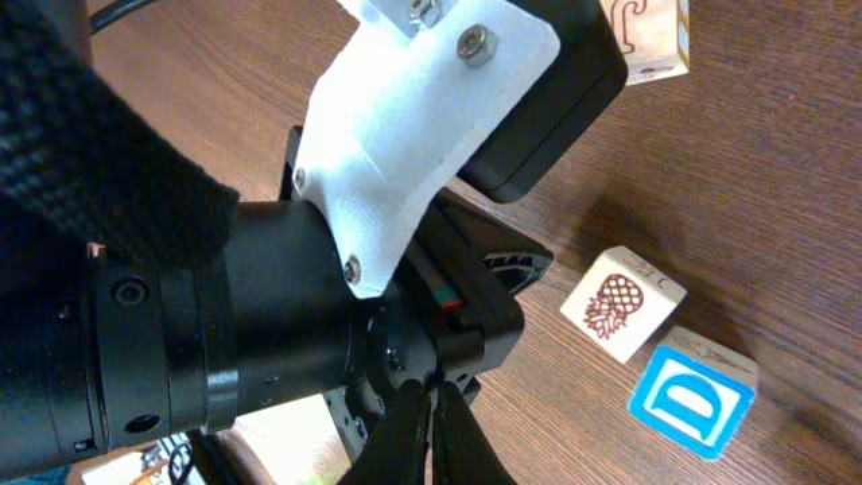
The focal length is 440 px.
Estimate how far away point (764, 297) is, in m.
0.155
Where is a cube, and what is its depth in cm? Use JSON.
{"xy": [695, 392], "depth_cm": 14.3}
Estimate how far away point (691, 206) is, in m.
0.166
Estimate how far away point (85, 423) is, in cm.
8.4
